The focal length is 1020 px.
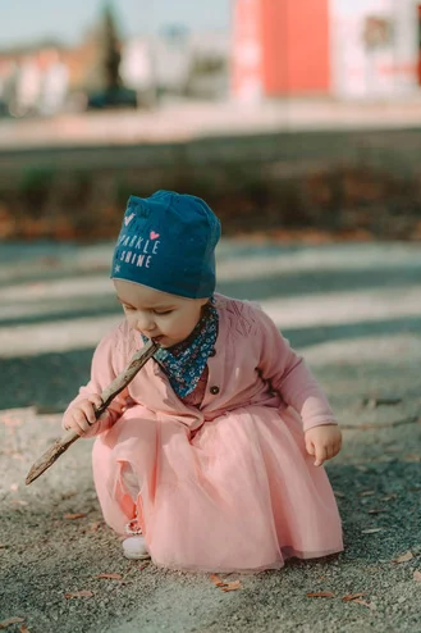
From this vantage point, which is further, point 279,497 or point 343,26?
point 343,26

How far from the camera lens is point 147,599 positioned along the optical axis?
97.2 inches

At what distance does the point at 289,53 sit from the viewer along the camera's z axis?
39.9 metres

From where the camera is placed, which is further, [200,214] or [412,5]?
[412,5]

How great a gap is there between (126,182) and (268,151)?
16.0ft

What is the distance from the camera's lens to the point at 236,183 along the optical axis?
965 centimetres

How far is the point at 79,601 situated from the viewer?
2468 mm

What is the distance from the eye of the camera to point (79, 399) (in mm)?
2626

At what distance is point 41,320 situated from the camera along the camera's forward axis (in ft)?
18.8

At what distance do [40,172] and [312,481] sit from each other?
835 centimetres

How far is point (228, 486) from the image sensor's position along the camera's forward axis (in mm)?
2551

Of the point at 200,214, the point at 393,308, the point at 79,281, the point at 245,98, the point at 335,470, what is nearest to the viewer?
the point at 200,214

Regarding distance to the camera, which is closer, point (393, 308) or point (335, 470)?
point (335, 470)

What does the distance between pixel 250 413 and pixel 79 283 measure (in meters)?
4.27

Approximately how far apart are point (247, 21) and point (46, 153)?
85.4 feet

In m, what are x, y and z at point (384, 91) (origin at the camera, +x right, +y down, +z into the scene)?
(6.00, -7.74, 35.15)

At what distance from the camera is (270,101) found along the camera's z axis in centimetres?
4029

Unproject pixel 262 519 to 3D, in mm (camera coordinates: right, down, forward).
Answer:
(130, 503, 2535)

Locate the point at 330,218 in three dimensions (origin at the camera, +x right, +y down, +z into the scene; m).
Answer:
(1.06, -0.87, 9.04)

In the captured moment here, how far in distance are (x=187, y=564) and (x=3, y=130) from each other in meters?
29.9

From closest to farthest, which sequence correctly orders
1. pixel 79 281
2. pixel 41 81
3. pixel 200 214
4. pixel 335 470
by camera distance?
pixel 200 214 < pixel 335 470 < pixel 79 281 < pixel 41 81

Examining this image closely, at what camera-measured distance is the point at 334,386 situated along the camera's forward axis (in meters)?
4.32

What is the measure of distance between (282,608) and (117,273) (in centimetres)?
88
